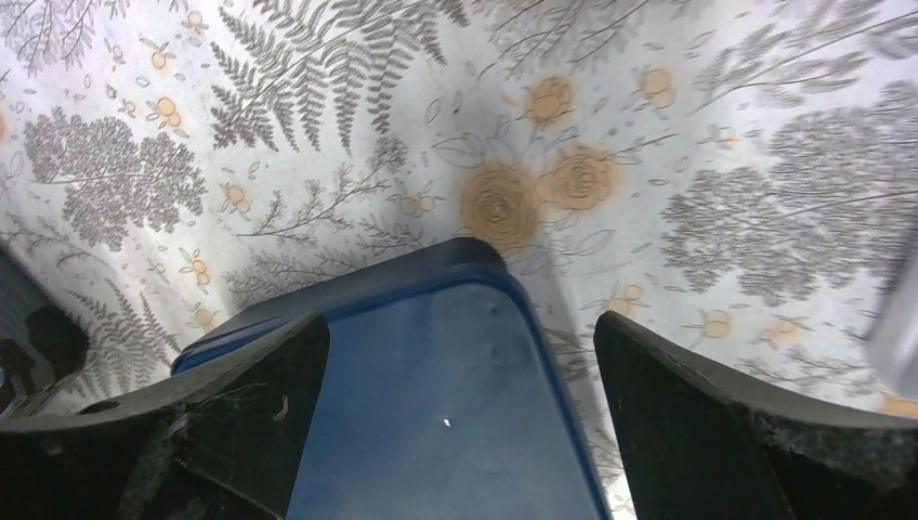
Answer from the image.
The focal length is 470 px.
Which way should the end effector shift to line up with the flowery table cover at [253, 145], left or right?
left
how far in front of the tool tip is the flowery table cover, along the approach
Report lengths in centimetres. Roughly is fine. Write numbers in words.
thirteen centimetres
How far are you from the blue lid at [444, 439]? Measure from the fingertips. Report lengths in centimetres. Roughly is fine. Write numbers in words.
nine centimetres
